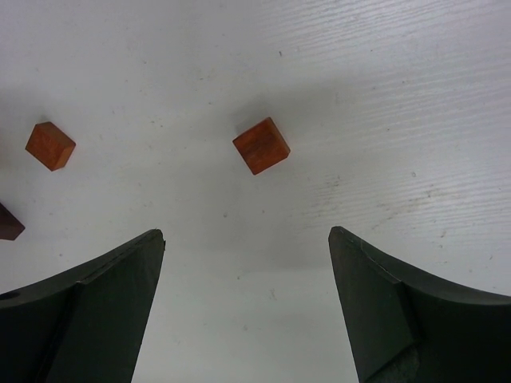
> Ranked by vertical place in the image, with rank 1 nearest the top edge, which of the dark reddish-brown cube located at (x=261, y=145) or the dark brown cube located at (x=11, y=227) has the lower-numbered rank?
the dark reddish-brown cube
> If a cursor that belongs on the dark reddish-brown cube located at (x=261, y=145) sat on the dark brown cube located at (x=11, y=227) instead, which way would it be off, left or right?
left
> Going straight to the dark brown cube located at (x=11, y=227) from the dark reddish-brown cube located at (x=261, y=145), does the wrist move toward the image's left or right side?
left
